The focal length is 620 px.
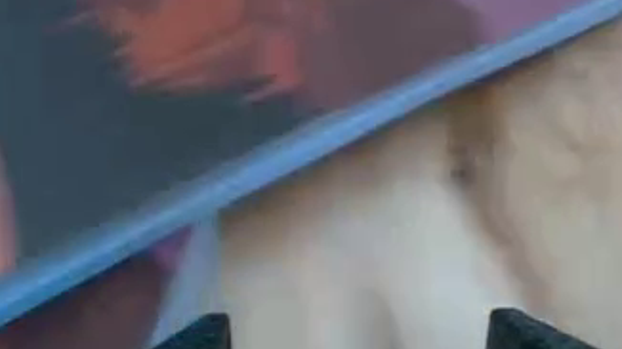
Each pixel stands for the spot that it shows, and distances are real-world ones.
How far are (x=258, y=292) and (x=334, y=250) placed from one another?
19 millimetres

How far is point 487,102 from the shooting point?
15.2 centimetres

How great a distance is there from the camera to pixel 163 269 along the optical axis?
12.5cm

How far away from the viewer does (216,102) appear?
13.0cm

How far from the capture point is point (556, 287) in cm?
12.7

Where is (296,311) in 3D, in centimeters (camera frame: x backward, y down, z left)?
(-13.1, 2.9, 0.3)

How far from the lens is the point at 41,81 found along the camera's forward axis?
13.7 cm

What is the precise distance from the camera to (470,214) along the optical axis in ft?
0.456

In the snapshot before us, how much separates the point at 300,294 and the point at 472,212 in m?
0.043

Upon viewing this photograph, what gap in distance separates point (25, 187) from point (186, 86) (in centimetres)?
3.8

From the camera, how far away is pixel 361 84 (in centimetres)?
12.8

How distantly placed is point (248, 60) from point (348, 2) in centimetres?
2.5

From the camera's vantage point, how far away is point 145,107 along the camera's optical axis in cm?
13.1

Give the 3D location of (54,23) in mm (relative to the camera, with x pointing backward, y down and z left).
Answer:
(-145, -34, 59)

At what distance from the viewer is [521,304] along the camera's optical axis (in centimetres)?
12.6

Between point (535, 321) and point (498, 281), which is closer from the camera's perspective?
point (535, 321)

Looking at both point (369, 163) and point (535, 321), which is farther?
point (369, 163)

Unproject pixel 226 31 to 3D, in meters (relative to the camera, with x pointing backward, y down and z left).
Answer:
(-0.141, -0.031, 0.019)

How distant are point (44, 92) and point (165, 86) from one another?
0.026m

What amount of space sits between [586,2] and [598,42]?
2.3 cm
